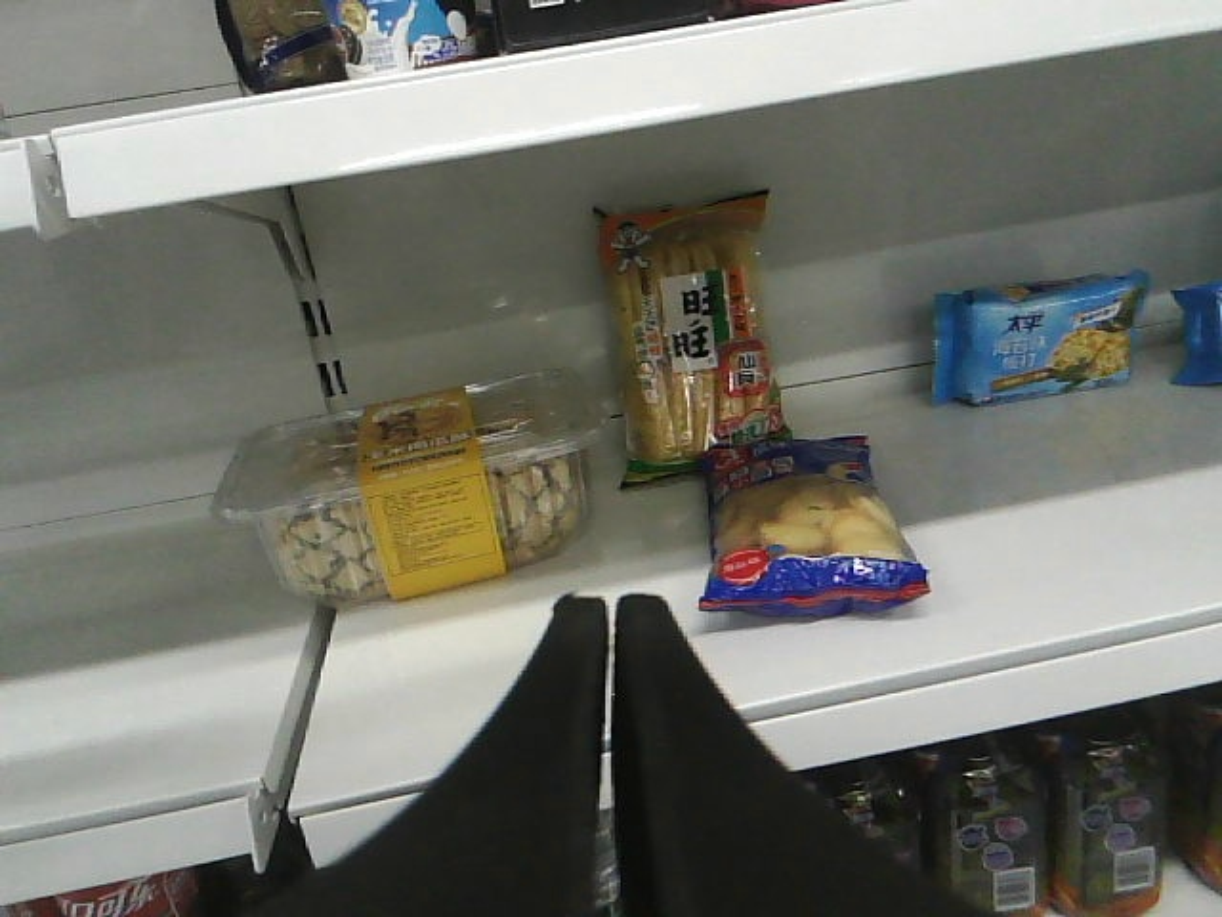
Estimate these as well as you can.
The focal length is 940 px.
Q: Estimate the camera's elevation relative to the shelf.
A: About 28.9 cm.
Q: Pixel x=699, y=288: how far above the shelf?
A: About 12.8 cm.
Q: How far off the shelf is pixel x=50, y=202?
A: About 27.3 cm.
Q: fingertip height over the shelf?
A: About 21.9 cm.
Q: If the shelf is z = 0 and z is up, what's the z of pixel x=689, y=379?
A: About 6.8 cm.
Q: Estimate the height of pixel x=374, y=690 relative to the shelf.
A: About 0.0 cm.
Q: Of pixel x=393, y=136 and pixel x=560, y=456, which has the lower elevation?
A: Pixel x=560, y=456.
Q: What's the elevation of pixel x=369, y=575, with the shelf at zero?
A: About 2.4 cm.
